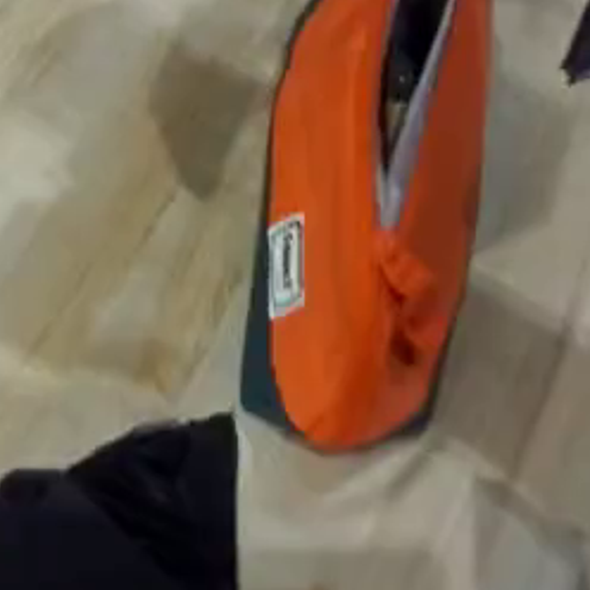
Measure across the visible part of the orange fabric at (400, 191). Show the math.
True span ≈ 7.6 cm
Edges: (272, 183), (476, 197)
Span in pixels = √((476 - 272)² + (197 - 183)²) = 204 px
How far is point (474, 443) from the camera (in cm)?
35.1
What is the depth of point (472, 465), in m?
0.348
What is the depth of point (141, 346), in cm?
36.0
